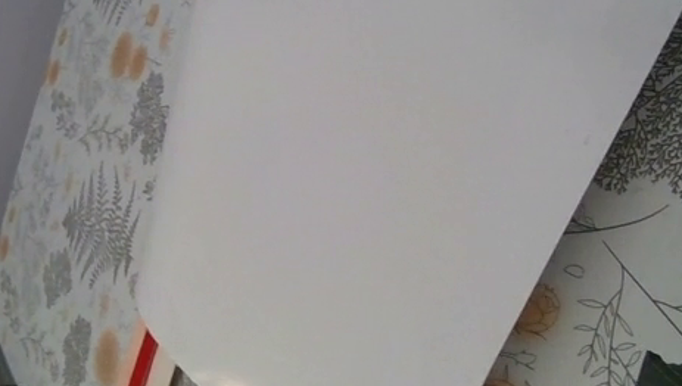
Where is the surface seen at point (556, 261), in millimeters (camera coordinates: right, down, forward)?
(73, 23, 216)

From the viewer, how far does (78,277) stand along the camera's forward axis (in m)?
0.521

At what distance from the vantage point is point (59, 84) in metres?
0.642

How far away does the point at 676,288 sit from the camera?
0.614ft

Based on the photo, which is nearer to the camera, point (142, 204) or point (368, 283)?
point (368, 283)

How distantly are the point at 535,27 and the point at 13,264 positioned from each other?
61.9 centimetres

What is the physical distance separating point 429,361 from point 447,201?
55 millimetres

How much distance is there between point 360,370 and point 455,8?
0.457 ft

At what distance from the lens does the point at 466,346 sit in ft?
0.671

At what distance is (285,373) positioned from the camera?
25.9 centimetres

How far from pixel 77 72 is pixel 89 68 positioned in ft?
0.095

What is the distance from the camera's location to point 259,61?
0.308 m

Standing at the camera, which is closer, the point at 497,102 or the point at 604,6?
the point at 604,6

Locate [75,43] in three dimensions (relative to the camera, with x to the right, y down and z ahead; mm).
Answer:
(-267, -151, 629)

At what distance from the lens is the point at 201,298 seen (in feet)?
0.999

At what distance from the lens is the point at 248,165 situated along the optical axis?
0.301m

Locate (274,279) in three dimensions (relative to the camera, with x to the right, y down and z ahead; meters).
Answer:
(-0.029, 0.037, 0.275)

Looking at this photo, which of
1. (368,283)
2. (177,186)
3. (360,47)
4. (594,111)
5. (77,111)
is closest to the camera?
(594,111)

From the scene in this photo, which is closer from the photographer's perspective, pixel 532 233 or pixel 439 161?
pixel 532 233

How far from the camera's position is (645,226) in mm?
196

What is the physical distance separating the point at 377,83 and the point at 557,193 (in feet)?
0.308

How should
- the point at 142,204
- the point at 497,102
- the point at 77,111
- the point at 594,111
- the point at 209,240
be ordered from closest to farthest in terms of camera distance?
the point at 594,111
the point at 497,102
the point at 209,240
the point at 142,204
the point at 77,111
